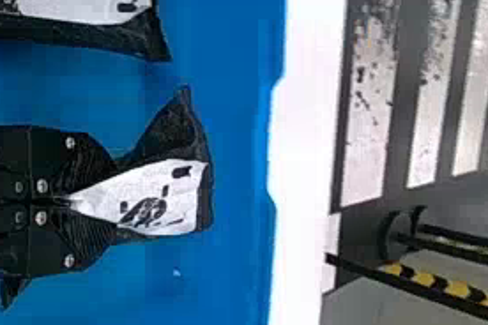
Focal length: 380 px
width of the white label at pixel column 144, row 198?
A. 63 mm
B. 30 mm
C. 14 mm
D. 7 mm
B.
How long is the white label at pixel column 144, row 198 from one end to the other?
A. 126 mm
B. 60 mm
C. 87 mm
B.
